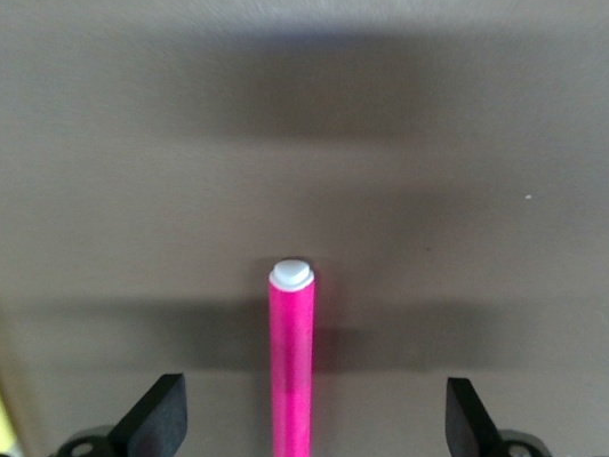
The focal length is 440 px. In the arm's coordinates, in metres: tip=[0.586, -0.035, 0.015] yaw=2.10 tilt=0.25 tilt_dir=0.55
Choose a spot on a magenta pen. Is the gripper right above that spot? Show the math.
Magenta pen: pixel (290, 378)
Where the gripper would land: (321, 357)
Error right in the picture: about -0.011 m
Error up in the picture: about -0.001 m
Picture right, in the arm's axes = (cos(yaw), sin(yaw)) = (cos(2.10), sin(2.10)) = (-0.505, 0.863)
Picture up, in the arm's axes = (-sin(yaw), cos(yaw)) = (-0.863, -0.505)
Move = error right * picture right + error up * picture up = -0.011 * (-0.505, 0.863) + (-0.001) * (-0.863, -0.505) = (0.006, -0.009) m
Goal = tip + move = (0.586, -0.035) + (0.006, -0.009) = (0.592, -0.044) m
Length of the move = sqrt(0.006^2 + (-0.009)^2) = 0.011 m
Lined up (within 0.02 m)? 0.011 < 0.02, so yes
